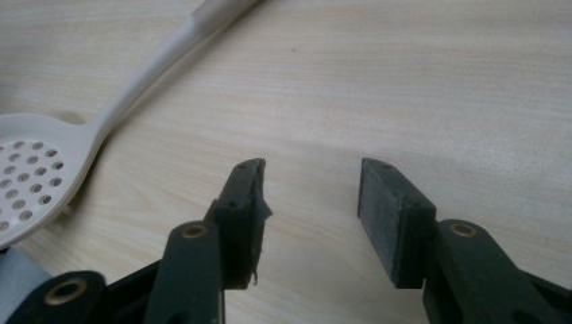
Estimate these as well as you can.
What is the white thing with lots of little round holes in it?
It's a slotted spoon or skimmer.
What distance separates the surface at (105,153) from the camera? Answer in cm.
roughly 18.2 cm
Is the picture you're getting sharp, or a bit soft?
It's a bit soft and grainy, though the main shapes are still clear.
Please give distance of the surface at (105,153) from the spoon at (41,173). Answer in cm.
roughly 5.9 cm
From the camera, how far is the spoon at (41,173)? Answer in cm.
roughly 19.9 cm
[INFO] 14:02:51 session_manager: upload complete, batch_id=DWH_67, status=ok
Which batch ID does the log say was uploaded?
DWH_67
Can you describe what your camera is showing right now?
I see a pale wood-grain surface with a white perforated utensil lying at the upper left. My two dark gripper fingers reach in from the bottom, held apart with nothing between them. A bit of something blue-grey shows at the lower left edge.
